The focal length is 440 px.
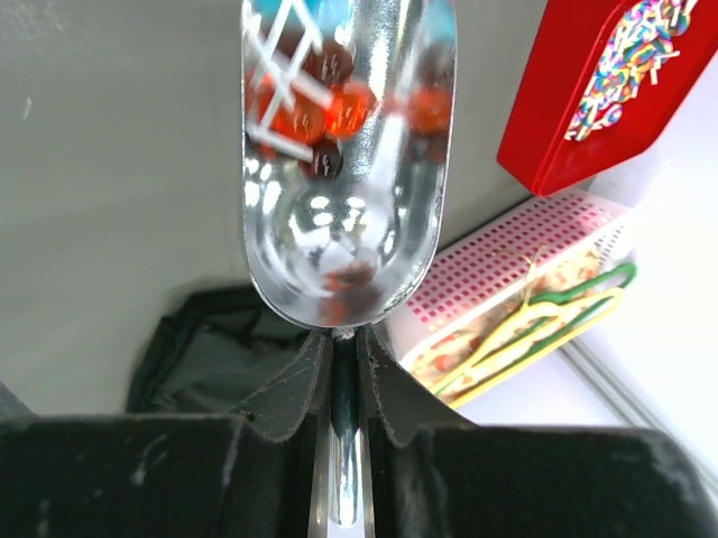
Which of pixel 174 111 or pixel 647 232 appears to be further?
pixel 647 232

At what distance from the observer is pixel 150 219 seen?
0.952 ft

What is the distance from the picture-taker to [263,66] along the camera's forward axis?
9.7cm

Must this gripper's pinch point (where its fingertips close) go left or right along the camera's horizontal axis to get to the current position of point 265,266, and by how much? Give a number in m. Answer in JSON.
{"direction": "left", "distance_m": 0.021}

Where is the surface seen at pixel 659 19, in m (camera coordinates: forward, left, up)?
(0.393, -0.271, 0.229)

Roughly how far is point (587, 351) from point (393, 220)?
71.0cm

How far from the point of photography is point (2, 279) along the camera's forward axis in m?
0.266

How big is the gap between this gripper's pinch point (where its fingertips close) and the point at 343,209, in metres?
0.049

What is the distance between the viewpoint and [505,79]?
1.221 feet

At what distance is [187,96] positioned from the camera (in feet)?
0.807

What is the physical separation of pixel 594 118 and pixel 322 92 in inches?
19.05

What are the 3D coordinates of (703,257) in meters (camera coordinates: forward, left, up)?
(0.529, -0.420, 0.019)

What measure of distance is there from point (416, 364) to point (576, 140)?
313 millimetres

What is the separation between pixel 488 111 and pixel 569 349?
48.3 cm

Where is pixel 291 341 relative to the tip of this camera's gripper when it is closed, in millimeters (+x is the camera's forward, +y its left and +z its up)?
(254, 58, -43)

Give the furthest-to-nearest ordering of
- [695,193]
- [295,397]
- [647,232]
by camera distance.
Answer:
1. [647,232]
2. [695,193]
3. [295,397]

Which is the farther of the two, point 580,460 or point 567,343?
point 567,343

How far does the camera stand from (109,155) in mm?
246

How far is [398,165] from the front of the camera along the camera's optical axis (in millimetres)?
116

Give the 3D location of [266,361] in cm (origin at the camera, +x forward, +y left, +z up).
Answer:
(38.0, 8.0, -7.7)

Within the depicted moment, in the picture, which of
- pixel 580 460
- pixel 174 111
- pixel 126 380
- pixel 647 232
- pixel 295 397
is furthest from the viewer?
pixel 647 232

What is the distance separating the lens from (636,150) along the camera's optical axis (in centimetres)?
48.5

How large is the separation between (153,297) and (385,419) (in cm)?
31.6

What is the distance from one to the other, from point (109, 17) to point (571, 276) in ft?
1.707

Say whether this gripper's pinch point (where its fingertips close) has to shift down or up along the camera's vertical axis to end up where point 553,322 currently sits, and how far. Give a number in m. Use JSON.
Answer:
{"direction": "down", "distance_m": 0.042}

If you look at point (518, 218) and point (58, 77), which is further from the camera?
point (518, 218)

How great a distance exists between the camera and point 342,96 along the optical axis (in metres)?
0.103
